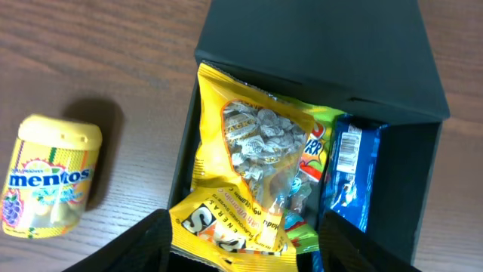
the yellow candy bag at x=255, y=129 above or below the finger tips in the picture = Above.
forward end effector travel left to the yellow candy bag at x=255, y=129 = 92 mm.
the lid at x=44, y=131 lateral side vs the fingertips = Left.
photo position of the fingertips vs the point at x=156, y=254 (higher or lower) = Higher.
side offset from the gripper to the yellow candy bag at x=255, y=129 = 9 mm to the right.
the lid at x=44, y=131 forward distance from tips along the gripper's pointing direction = 92 mm.
